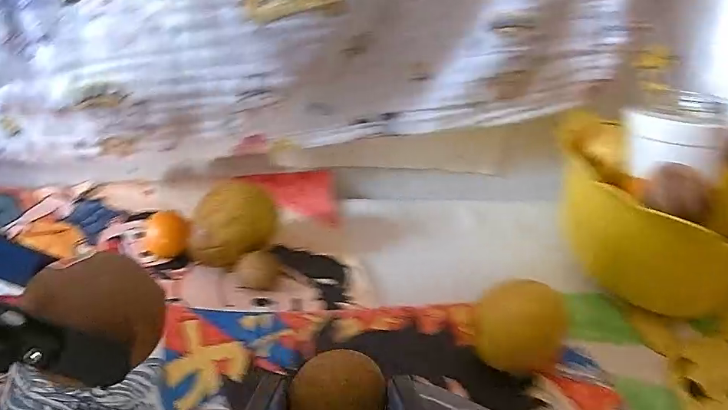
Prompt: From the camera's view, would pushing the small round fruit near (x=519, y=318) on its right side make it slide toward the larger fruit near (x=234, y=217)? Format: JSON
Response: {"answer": "yes"}

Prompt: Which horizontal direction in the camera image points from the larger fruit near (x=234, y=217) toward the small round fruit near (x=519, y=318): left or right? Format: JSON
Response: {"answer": "right"}

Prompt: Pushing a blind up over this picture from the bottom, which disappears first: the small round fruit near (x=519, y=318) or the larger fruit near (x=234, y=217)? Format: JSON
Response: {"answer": "the small round fruit"}

